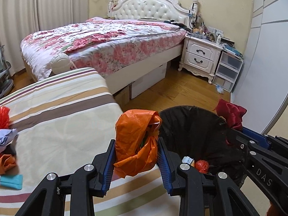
Any idea how wide the orange bag at <135, 138> is?
a. 5.6 inches
b. 2.8 inches
c. 1.3 inches
c

Can you see whether the orange bag at <135, 138> or the striped table at <54, 116> is farther from the camera?
a. the striped table
b. the orange bag
a

Next: overall length of the orange bag at <135, 138>.
a. 1.3 inches
b. 2.2 inches
b

From the striped table at <54, 116>, how far is the orange bag at <135, 138>?
a. 14.3 inches
b. 7.0 inches
c. 10.0 inches
d. 4.9 inches
b

